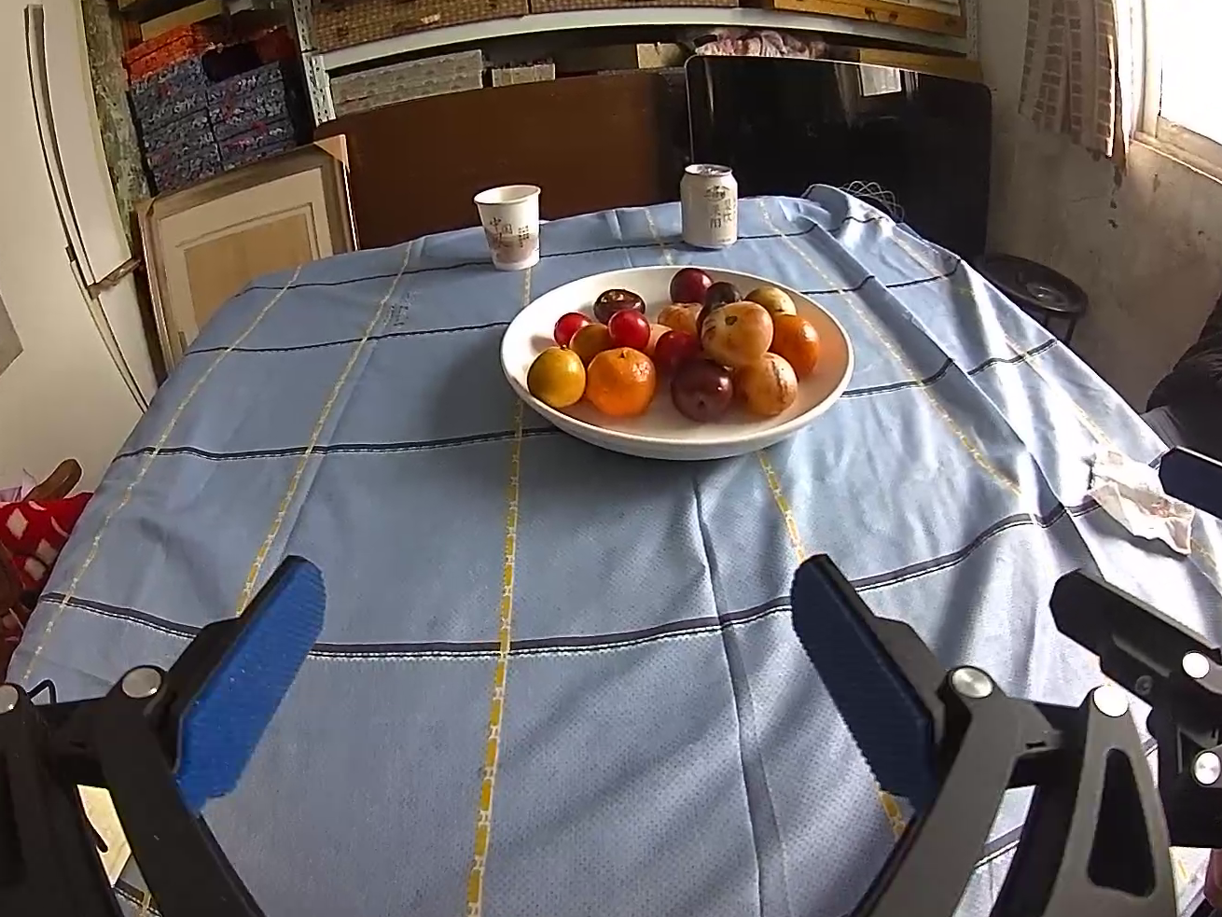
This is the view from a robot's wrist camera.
If the camera faces along -z, as in OpenGL, which would have the smaller z coordinate, the paper cup or the dark plum?
Answer:
the paper cup
If a plate must go to the right of both the dark plum and the paper cup in the image, which one must it go beside, the paper cup or the dark plum?
Answer:
the dark plum
With x set to the paper cup's center column, would img[:, :x] contain the dark plum's center?
Answer:
no
First claim: the paper cup is nearer the camera than the yellow fruit at (557, 376). Second claim: the yellow fruit at (557, 376) is nearer the camera than the paper cup. Which is false, the first claim or the second claim?
Answer:
the first claim
Reading the image from its top edge downward, does the paper cup come after the dark plum?
Answer:
no
